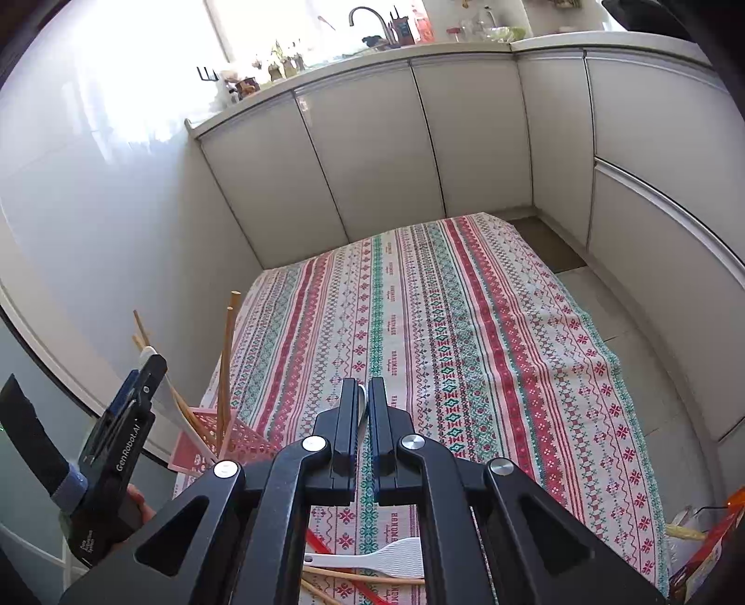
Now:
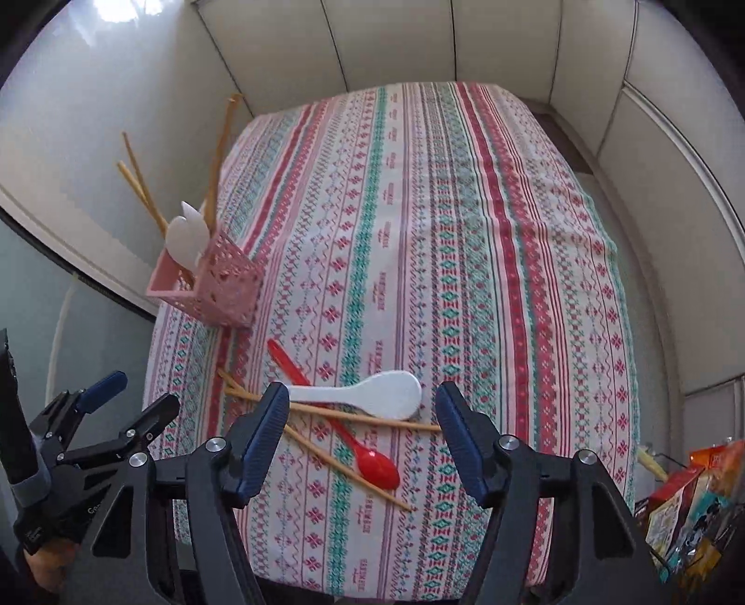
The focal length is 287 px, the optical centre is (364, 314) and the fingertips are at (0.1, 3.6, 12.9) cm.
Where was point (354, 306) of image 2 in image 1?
[368, 482]
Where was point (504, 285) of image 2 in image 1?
[511, 441]
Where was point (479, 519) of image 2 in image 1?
out of view
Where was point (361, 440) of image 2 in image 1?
[383, 596]
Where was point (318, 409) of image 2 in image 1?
[341, 573]
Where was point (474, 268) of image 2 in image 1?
[480, 431]
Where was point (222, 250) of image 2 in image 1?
[239, 433]
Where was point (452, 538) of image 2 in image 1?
out of view
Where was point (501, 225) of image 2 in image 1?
[503, 378]
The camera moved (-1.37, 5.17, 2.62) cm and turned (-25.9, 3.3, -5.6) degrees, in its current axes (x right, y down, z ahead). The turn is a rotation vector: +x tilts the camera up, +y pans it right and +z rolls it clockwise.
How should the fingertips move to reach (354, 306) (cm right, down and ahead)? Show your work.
In image 1: (368, 482)
Lens distortion: too large to triangulate
Estimated depth ≈ 29.0 cm
Right of the camera = (x - centre x) * depth / focal length = (354 - 364) * 29.0 / 287 = -1.0 cm
Down from the camera = (y - centre y) * depth / focal length = (306 - 314) * 29.0 / 287 = -0.8 cm
Offset = (right, down, depth) - fingertips = (-1.0, -0.8, 29.0) - (0.1, 3.6, 12.9) = (-1.1, -4.4, 16.1) cm
Between the fingers? no
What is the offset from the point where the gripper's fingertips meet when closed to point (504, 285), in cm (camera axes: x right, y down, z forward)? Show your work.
In image 1: (511, 441)
Lens distortion: too large to triangulate
Estimated depth ≈ 26.8 cm
Right of the camera ≈ 14.4 cm
Down from the camera ≈ -3.0 cm
Offset = (right, down, depth) - fingertips = (14.4, -3.0, 26.8) - (0.1, 3.6, 12.9) = (14.3, -6.6, 13.9) cm
Between the fingers? no
